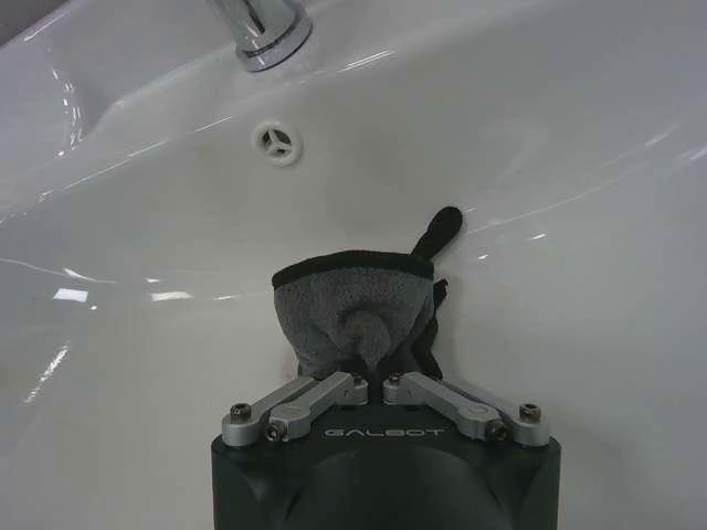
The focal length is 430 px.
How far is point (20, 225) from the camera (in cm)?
32.4
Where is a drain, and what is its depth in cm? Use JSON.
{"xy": [276, 138], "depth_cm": 24.4}
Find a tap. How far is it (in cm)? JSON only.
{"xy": [268, 28], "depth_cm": 24.5}
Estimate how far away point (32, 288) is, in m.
0.330
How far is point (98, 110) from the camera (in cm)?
34.7
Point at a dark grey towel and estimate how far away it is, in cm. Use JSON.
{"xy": [355, 309], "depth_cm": 17.8}
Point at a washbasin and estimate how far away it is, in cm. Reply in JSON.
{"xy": [178, 207], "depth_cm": 29.3}
